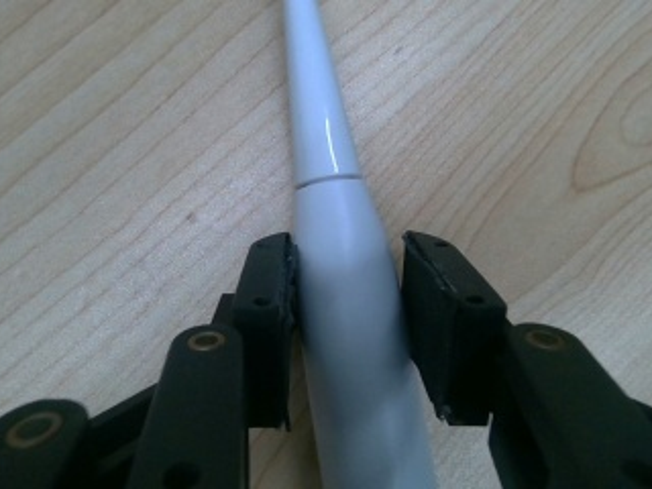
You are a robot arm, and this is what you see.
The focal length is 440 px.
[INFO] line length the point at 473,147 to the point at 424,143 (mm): 13
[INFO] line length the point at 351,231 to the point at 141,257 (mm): 56
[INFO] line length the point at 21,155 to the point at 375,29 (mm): 98
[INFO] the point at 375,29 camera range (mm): 119
